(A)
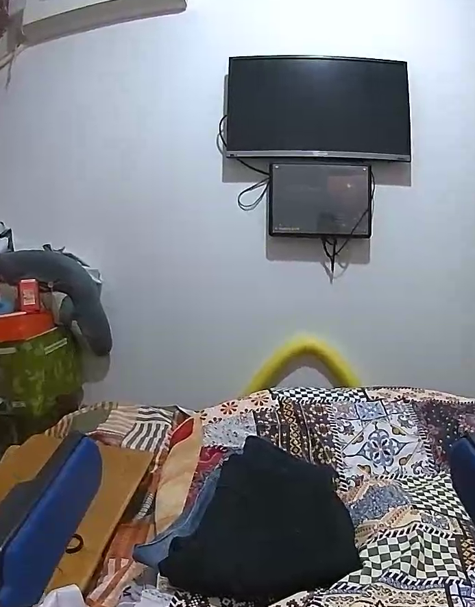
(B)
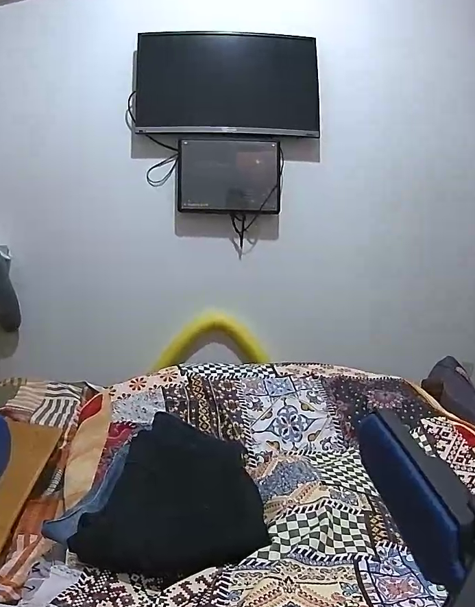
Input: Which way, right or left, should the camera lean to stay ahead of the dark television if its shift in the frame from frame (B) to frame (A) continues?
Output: Right.
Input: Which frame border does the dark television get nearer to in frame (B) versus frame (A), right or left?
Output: Left.
